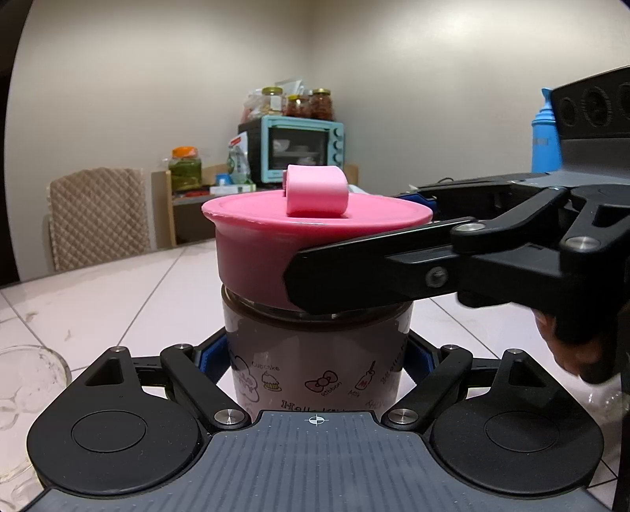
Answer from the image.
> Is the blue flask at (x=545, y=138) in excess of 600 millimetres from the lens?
no
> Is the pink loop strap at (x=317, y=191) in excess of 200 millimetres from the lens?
no
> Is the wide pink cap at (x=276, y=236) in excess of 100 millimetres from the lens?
no
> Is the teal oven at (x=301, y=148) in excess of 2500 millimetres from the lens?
no
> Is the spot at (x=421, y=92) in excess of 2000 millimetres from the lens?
no
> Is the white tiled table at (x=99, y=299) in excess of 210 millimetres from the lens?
yes
